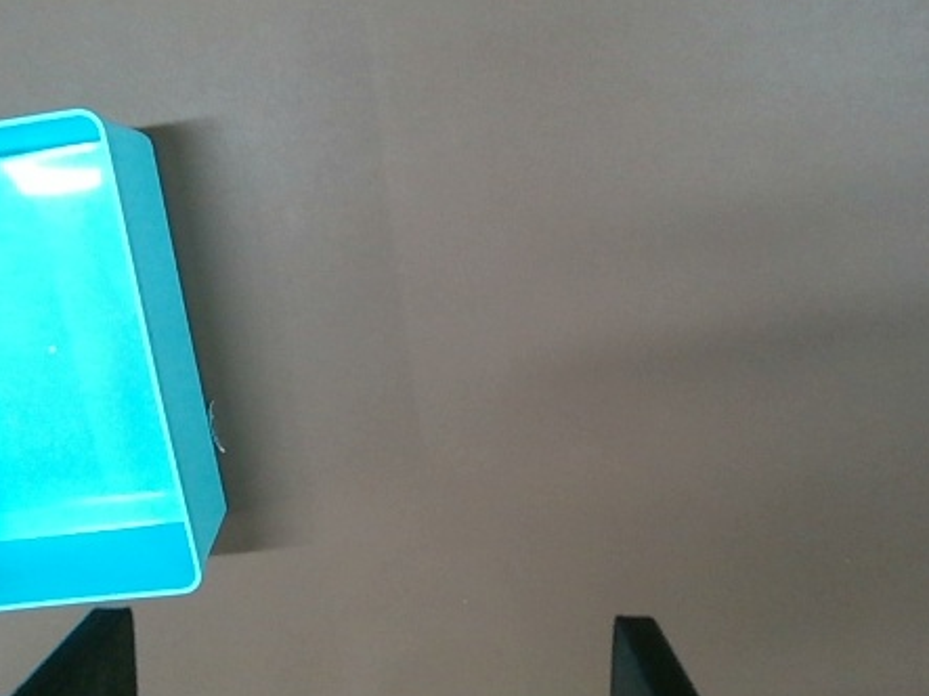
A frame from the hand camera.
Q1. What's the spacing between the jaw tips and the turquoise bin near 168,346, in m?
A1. The fingertips are 0.442 meters from the turquoise bin near 168,346.

